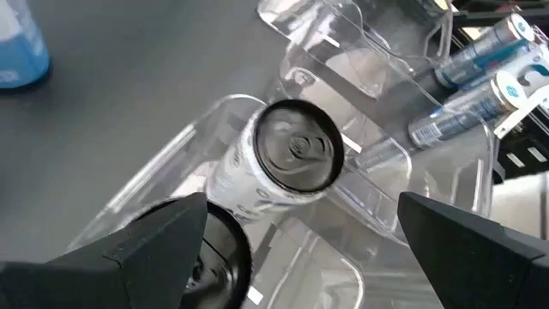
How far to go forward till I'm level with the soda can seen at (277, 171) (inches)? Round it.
1 in.

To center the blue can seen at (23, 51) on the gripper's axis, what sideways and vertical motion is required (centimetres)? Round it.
21 cm to the left, 6 cm up.

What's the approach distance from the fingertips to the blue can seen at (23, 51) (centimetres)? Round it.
13 cm.

